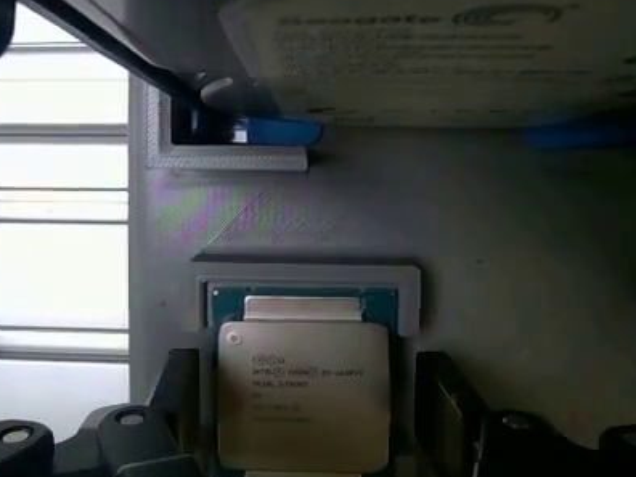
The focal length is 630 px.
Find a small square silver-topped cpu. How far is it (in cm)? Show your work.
Location: (302, 387)
Edge pixels: (219, 397), (389, 397)
Apparent size = 389 - 219 = 170 px
Real size ≈ 4.0 cm
Depth = focal length × real size / apparent size = 630 × 4.0 / 170 = 14.8 cm
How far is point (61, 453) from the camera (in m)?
0.100
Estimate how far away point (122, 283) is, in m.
0.173
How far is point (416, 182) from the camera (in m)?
0.160
